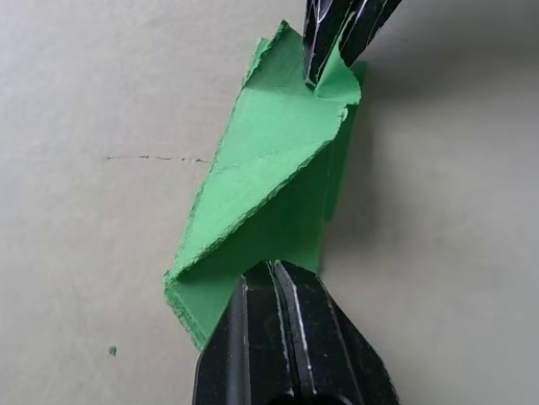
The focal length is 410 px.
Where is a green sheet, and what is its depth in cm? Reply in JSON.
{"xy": [265, 200], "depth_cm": 11.5}
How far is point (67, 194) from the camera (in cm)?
12.4
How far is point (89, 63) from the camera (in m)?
0.16
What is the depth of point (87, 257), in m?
0.11
